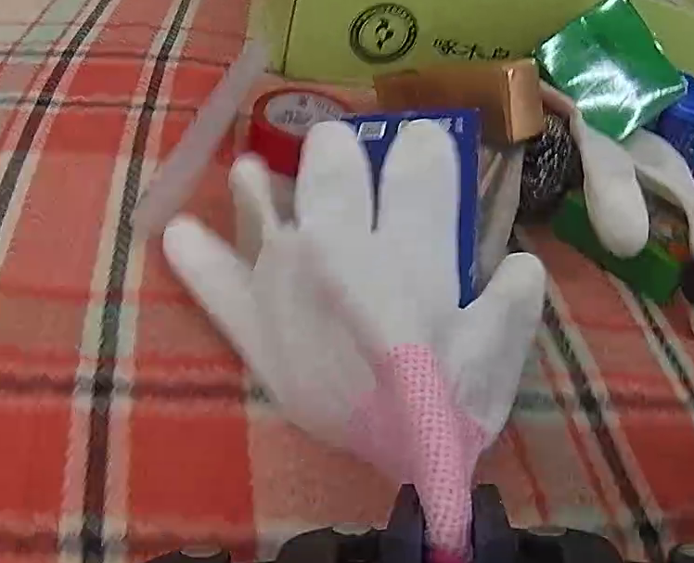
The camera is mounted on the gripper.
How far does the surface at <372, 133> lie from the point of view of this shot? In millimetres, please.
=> about 230 mm
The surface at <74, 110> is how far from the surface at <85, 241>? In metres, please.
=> about 0.092 m
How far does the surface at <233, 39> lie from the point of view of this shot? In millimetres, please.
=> about 370 mm
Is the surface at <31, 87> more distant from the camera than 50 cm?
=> no
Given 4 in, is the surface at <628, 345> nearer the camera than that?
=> no
